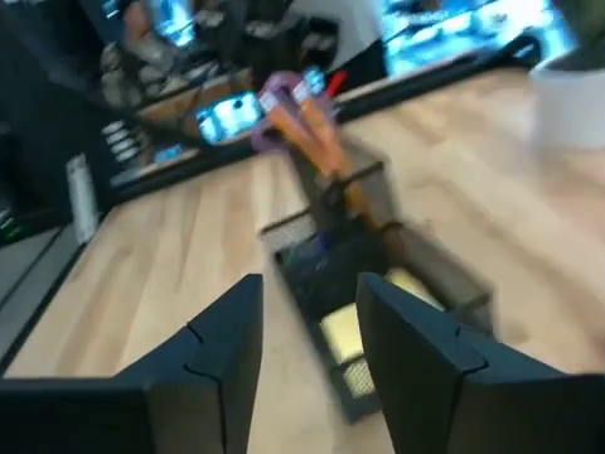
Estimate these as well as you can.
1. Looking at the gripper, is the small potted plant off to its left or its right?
Right.
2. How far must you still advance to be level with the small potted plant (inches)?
11.4 inches.
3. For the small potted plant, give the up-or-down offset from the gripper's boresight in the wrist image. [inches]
Up by 1.9 inches.
